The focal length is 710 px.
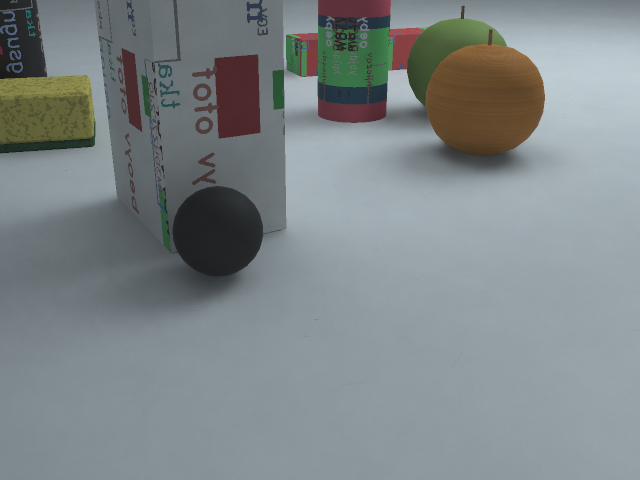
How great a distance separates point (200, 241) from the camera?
29.7 cm

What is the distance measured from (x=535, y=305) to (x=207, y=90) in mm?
171

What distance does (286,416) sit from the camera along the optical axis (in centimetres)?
22.7

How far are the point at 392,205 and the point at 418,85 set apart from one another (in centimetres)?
20.7

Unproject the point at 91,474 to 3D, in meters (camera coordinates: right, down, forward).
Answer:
(-0.065, 0.067, 0.203)

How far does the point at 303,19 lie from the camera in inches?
49.20

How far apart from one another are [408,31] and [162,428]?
26.38 inches

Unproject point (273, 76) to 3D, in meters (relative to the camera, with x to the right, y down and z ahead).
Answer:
(-0.022, -0.077, 0.335)

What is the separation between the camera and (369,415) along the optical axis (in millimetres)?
228

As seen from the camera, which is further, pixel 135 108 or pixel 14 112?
pixel 14 112

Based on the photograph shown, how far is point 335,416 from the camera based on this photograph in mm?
228

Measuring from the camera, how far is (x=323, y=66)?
57.2 cm

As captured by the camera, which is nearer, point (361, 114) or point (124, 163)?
point (124, 163)

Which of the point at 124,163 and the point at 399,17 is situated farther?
the point at 399,17

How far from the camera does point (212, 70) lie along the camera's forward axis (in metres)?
0.319

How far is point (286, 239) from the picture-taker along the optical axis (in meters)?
0.358

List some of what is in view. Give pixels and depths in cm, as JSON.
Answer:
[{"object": "ball", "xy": [217, 231], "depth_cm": 29.6}]

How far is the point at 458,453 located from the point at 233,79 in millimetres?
195
